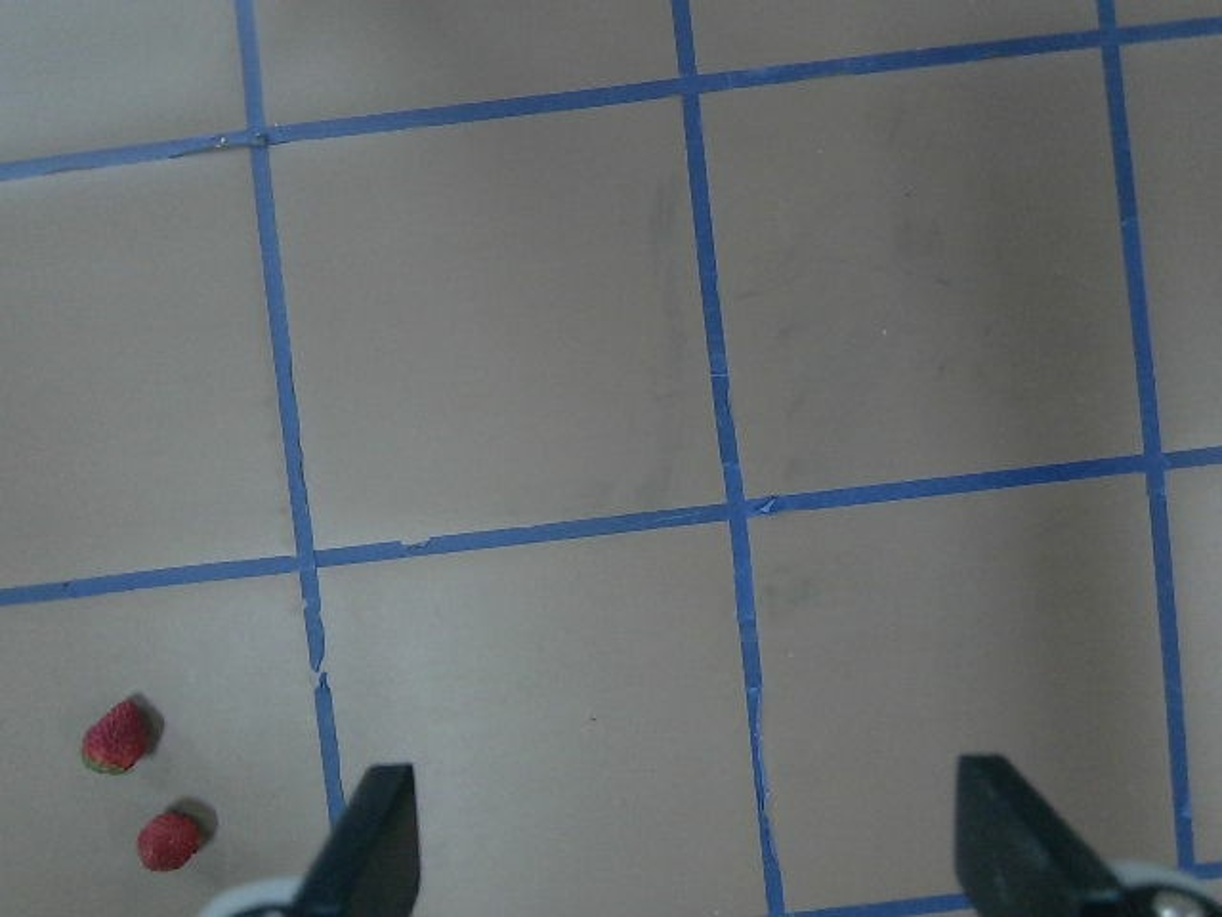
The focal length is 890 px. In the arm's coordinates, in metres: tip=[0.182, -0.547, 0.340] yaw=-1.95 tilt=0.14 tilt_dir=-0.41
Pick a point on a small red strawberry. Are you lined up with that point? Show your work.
Small red strawberry: pixel (117, 740)
Where the gripper would land: (641, 583)
Gap right in the picture: about -0.284 m
Gap up in the picture: about -0.076 m
Picture right, in the arm's axes = (cos(yaw), sin(yaw)) = (cos(-1.95), sin(-1.95)) = (-0.370, -0.929)
Picture up, in the arm's axes = (-sin(yaw), cos(yaw)) = (0.929, -0.370)
Move = gap right * picture right + gap up * picture up = -0.284 * (-0.370, -0.929) + (-0.076) * (0.929, -0.370) = (0.034, 0.292) m
Target = tip + move = (0.182, -0.547) + (0.034, 0.292) = (0.216, -0.255) m
Distance to move = sqrt(0.034^2 + 0.292^2) = 0.294 m
Lined up (within 0.02 m)? 0.294 >= 0.02, so no
